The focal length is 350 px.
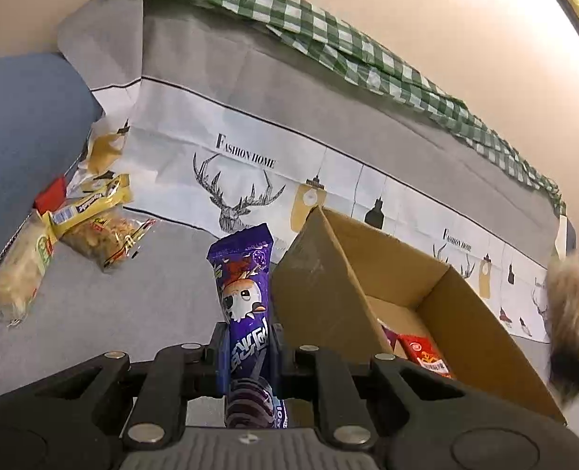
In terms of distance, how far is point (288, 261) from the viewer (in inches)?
17.98

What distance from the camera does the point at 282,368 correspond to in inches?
3.88

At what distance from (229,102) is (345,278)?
430 mm

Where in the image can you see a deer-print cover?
(261, 187)

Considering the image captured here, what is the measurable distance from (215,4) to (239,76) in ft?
0.475

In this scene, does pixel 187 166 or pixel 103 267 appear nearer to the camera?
pixel 103 267

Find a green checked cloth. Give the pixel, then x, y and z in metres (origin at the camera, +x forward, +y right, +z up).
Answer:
(308,27), at (0.595, 0.047, 0.403)

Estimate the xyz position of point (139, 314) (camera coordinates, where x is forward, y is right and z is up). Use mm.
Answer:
(311, -144, -77)

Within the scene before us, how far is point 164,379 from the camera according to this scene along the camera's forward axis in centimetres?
7.7

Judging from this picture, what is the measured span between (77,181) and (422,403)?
54.3cm

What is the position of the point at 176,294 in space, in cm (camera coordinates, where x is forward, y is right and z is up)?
(36.6, -12.2, -6.4)

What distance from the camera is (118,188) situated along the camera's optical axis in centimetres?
36.0

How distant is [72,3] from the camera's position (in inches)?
22.03

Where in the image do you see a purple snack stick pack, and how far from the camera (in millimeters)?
(243, 290), 137 millimeters

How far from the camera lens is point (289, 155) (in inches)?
26.33

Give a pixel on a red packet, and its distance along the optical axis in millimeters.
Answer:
(424, 352), 447 millimeters

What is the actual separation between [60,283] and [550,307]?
1463 mm

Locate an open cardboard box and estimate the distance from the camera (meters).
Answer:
[355,295], 0.293 meters

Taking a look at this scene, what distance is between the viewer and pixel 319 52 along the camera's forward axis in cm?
61.2

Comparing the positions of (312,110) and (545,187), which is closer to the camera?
(312,110)

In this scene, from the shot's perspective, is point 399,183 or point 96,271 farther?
point 399,183

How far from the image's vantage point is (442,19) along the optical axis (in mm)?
783
